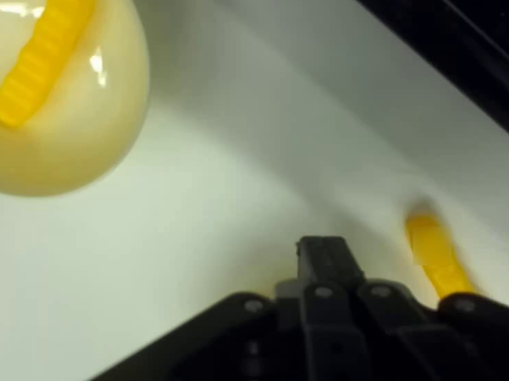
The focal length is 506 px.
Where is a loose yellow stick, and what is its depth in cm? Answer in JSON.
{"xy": [435, 253], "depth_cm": 18.0}
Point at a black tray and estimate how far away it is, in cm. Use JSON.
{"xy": [487, 80], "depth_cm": 13.6}
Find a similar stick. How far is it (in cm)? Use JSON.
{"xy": [42, 53], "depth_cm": 16.2}
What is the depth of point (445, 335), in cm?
10.2
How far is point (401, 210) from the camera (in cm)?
18.5
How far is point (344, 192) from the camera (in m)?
0.185
